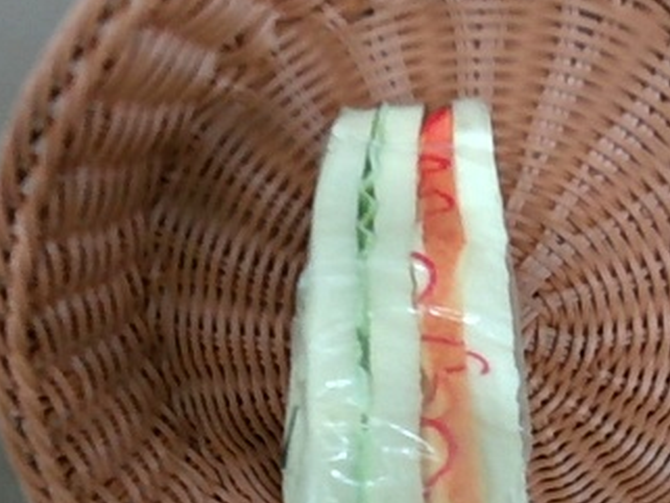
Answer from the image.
**Question:** How far back from the lens is the surface at (337,299) in inches?
**Answer:** 8.0

**Question:** How far into the scene is the surface at (556,380), counting from the camera in inches?
**Answer:** 10.7

**Question:** What depth does the camera see the surface at (88,24) at in inches?
**Answer:** 8.2

**Question:** Work out how far the surface at (17,420) is from the camera's viewpoint. Answer in inches.
**Answer:** 9.4

**Question:** Camera distance of the surface at (389,238) in inches?
**Answer:** 8.3

**Question:** Need depth of the surface at (401,451) from the camera. Answer in inches.
**Answer:** 7.2

**Question:** dist the surface at (401,451) to the surface at (389,238) in inches?
**Answer:** 2.2

